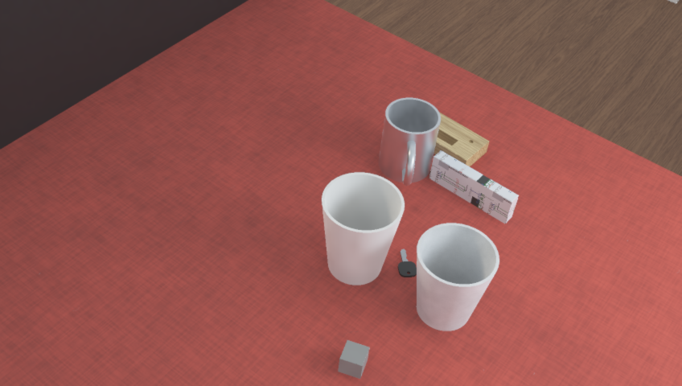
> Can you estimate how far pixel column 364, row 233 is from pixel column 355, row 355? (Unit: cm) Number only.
12.0
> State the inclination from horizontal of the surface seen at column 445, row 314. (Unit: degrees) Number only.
82
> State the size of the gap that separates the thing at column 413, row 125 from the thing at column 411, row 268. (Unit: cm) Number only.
8.1
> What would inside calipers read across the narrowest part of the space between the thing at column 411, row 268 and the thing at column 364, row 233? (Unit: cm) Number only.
1.8
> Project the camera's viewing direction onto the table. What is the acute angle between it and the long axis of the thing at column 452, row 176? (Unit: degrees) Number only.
55
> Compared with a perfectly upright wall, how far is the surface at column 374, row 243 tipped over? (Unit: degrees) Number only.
7
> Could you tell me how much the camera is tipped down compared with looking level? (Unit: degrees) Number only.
46
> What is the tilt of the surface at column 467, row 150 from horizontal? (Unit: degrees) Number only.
0
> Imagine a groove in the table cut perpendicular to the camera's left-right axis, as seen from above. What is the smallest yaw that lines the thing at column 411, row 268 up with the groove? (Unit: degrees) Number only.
12
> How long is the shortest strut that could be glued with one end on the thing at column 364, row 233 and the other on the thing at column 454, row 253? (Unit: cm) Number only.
2.7
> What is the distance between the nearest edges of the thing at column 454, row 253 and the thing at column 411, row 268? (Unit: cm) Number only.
2.1
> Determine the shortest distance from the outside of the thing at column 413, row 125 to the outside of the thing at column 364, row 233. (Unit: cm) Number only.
7.6
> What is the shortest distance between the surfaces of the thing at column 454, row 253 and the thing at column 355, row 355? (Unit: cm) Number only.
7.5
